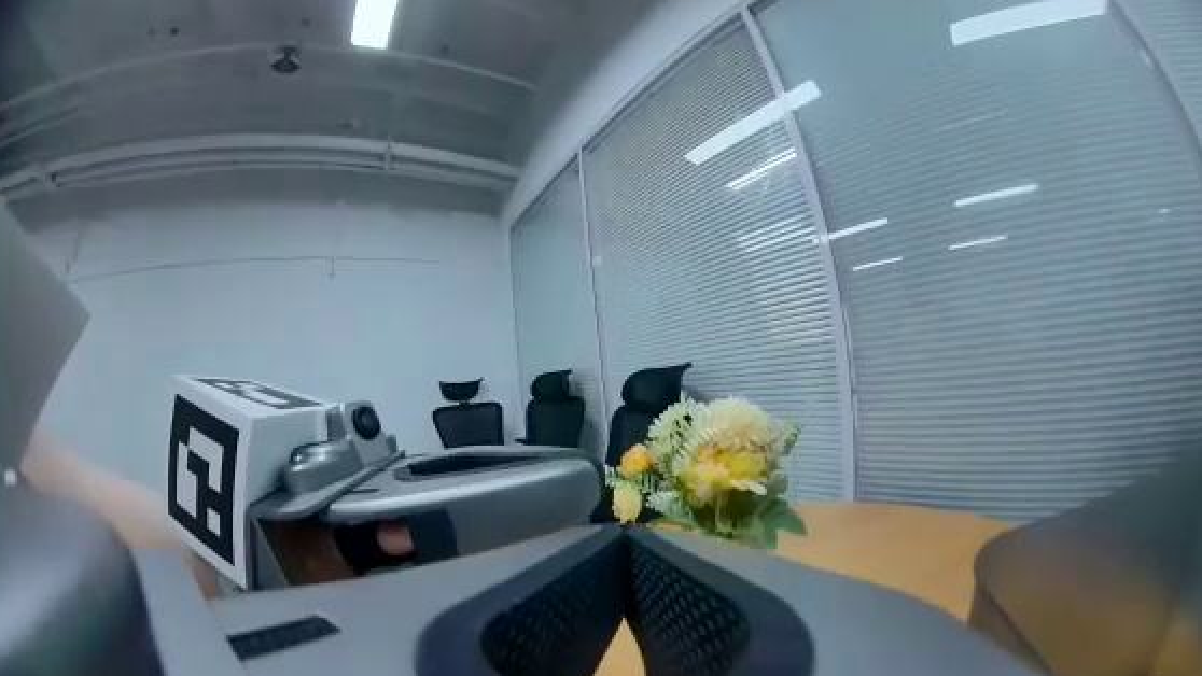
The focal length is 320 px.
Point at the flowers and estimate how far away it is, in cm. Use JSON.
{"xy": [709, 461], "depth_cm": 24.8}
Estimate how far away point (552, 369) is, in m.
1.951
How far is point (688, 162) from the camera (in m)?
1.081
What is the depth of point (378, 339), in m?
1.938
